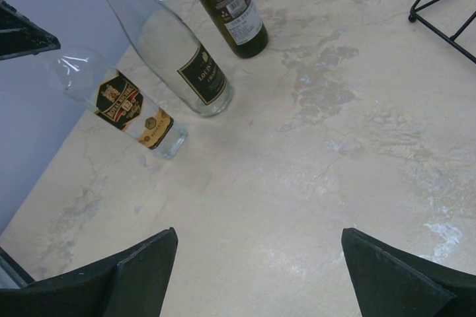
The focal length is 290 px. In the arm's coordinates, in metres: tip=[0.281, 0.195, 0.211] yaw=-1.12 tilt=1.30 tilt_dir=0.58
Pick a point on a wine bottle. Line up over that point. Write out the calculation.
Wine bottle: pixel (245, 24)
Spot straight below the gripper: (337, 283)
Gap right in the image ≈ -0.079 m
Gap up in the image ≈ 0.386 m
Image right, in the arm's axes = (cos(yaw), sin(yaw)) = (cos(-1.12), sin(-1.12)) = (0.436, -0.900)
Image up, in the arm's axes = (-sin(yaw), cos(yaw)) = (0.900, 0.436)
Move = gap right × image right + gap up × image up = -0.079 × (0.436, -0.900) + 0.386 × (0.900, 0.436) = (0.313, 0.239) m
New position = tip + move = (0.281, 0.195) + (0.313, 0.239) = (0.594, 0.434) m
Length of the move = √(0.313² + 0.239²) = 0.394 m
Lined up to begin with (within 0.02 m)? 0.394 ≥ 0.02, so no
